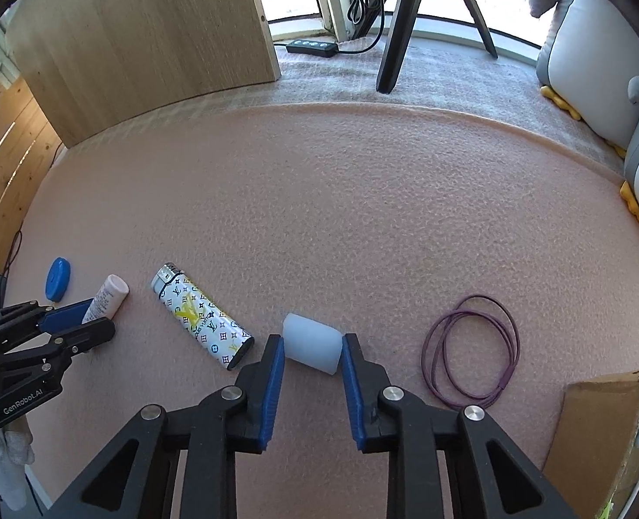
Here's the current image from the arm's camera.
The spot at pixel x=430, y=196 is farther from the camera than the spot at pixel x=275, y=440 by 4 cm.
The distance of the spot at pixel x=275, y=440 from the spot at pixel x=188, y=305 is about 9 cm.
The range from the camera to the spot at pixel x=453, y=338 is 12 cm.
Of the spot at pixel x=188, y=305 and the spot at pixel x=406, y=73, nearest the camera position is the spot at pixel x=188, y=305.
